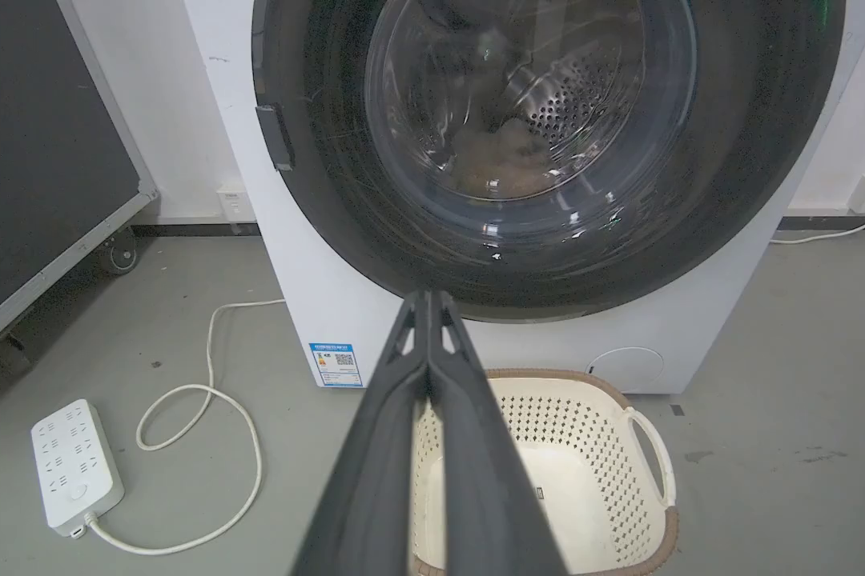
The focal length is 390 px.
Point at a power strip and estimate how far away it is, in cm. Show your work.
Pixel: (78, 477)
Endpoints: (39, 482), (111, 457)
Size in pixels = sqrt((111 - 39)^2 + (482 - 457)^2) = 76 px
Physical size ≈ 11.2 cm
Depth = focal length * physical size / size in pixels = 390 * 11.2 / 76 = 57.5 cm
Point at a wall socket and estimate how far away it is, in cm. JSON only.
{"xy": [235, 202], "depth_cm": 108.2}
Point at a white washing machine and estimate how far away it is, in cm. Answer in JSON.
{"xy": [534, 154], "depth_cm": 43.7}
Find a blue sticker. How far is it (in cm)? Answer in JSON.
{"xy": [331, 354], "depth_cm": 61.9}
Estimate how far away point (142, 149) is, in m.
1.024
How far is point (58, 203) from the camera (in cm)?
80.2
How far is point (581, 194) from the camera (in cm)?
44.6
